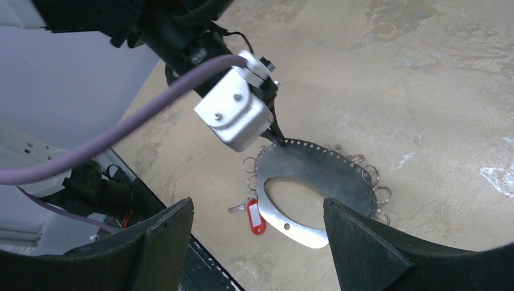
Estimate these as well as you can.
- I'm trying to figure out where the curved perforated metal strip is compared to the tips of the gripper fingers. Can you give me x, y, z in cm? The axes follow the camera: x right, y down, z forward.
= (5.7, -2.0, 20.3)
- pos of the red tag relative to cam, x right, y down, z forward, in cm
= (-0.5, 10.0, 35.6)
